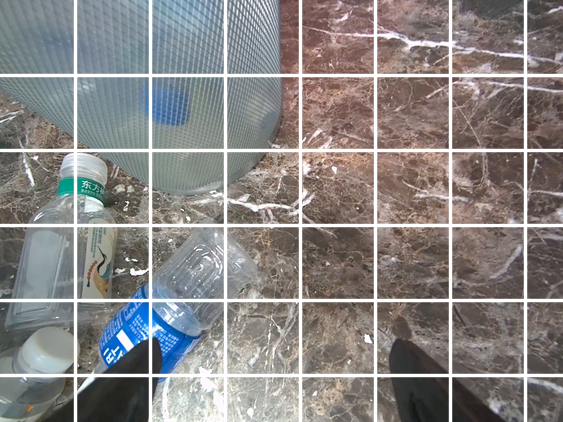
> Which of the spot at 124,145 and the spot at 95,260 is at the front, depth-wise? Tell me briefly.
The spot at 124,145 sits closer.
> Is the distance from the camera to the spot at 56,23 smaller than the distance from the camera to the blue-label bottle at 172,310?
yes
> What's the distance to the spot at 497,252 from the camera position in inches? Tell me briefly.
Its depth is about 8.7 inches.
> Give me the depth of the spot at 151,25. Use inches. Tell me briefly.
Its depth is about 4.8 inches.
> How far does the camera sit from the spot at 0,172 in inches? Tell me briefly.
12.1 inches.
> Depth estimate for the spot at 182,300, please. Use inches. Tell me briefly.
About 6.9 inches.
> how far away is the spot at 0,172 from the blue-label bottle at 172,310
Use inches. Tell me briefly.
Roughly 13.7 inches in a straight line.
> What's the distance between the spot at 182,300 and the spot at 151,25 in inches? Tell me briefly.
My estimate is 6.4 inches.
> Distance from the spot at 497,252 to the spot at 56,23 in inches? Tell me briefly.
Estimated: 13.3 inches.
